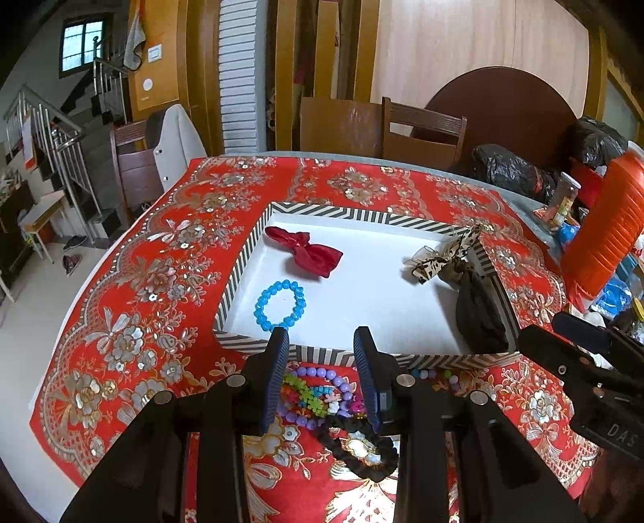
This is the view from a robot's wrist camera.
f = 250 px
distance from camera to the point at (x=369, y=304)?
Roughly 27.9cm.

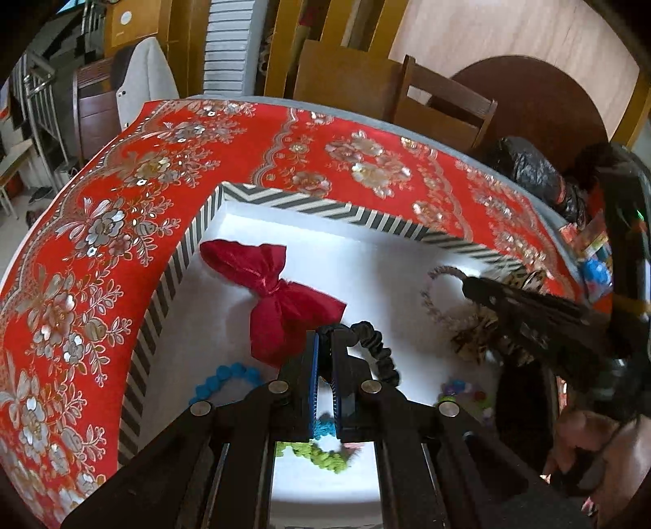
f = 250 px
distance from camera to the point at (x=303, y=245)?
Roughly 20.7cm.

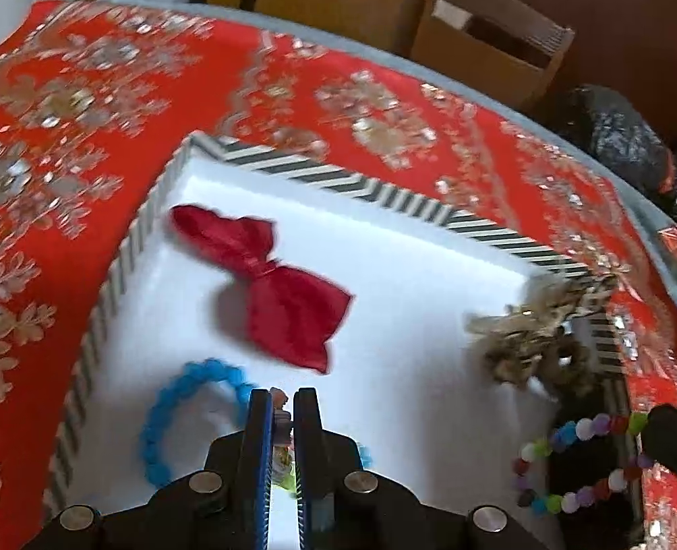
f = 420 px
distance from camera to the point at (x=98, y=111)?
Roughly 27.2cm.

